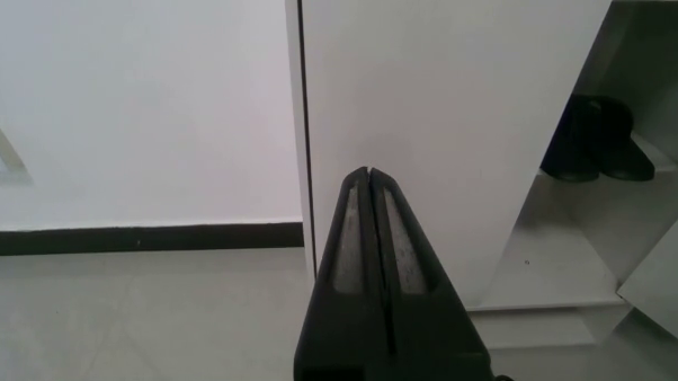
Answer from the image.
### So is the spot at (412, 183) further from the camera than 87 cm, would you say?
No.

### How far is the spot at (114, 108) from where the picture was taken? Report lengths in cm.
68.5 cm.

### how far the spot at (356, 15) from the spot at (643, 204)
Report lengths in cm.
59.6 cm.

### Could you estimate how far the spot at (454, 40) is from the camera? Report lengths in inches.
13.1 in.

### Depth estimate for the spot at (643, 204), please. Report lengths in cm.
60.3 cm.

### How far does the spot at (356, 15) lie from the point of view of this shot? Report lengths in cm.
31.3 cm.

